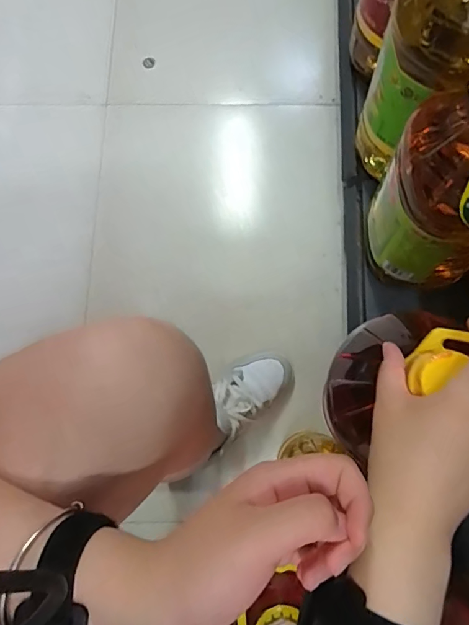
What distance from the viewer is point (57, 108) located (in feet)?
3.12

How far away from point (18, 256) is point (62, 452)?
745mm

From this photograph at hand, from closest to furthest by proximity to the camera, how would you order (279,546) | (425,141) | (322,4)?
(279,546)
(425,141)
(322,4)

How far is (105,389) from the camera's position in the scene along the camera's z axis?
27.8cm

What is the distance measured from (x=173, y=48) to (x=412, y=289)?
3.146 feet

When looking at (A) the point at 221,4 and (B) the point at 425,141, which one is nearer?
(B) the point at 425,141

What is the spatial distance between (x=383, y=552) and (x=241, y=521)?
0.09 m

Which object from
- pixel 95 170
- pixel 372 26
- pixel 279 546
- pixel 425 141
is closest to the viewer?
pixel 279 546

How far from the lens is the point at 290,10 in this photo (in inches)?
44.39

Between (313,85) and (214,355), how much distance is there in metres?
0.79

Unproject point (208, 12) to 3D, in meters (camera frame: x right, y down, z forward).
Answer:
(-0.059, -0.780, 1.174)

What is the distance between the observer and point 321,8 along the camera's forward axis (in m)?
1.11

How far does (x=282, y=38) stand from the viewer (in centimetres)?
115.6

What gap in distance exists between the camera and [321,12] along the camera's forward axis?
111.2cm

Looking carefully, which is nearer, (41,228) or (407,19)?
(407,19)

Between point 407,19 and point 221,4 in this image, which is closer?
point 407,19

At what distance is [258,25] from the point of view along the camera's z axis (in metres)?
1.17

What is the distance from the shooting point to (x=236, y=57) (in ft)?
3.93

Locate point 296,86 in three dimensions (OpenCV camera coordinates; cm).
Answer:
(17.1, -59.8, 117.1)

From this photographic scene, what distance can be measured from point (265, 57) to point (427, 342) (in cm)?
111.1

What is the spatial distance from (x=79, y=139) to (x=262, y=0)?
0.62m

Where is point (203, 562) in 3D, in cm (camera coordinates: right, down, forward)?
(-1.3, 11.5, 20.2)

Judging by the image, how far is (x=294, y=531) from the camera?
198mm
